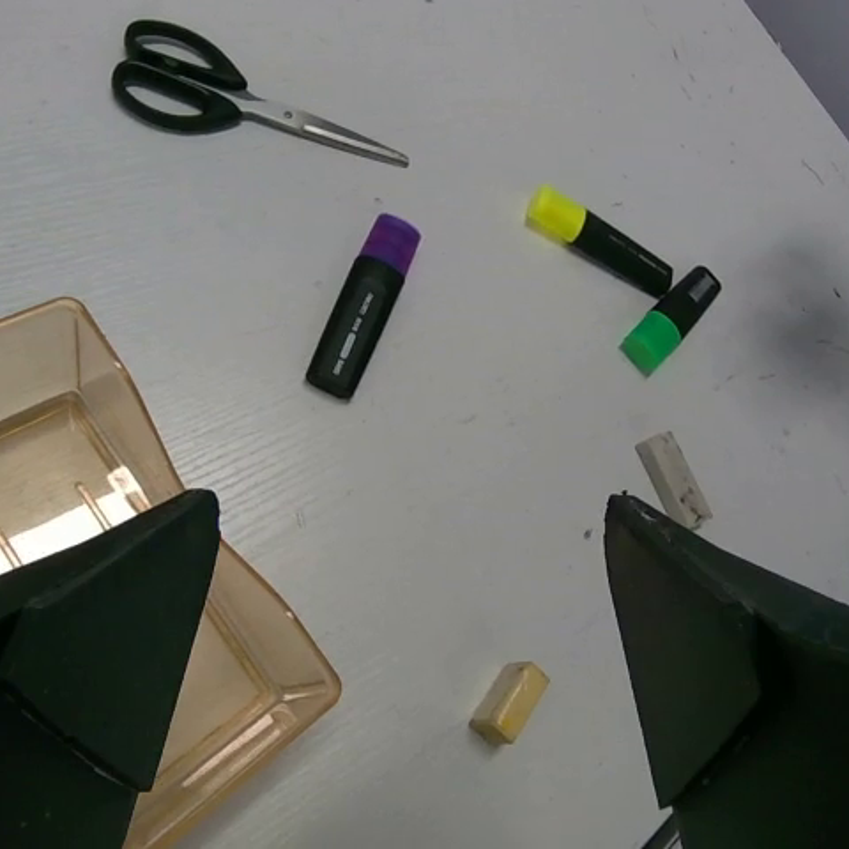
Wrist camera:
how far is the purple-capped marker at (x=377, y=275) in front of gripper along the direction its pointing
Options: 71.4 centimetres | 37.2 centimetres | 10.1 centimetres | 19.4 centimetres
19.4 centimetres
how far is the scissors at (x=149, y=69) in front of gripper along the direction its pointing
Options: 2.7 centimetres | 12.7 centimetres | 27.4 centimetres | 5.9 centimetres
27.4 centimetres
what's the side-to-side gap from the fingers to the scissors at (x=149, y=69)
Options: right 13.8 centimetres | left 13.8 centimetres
left 13.8 centimetres
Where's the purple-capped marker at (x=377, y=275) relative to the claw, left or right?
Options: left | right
left
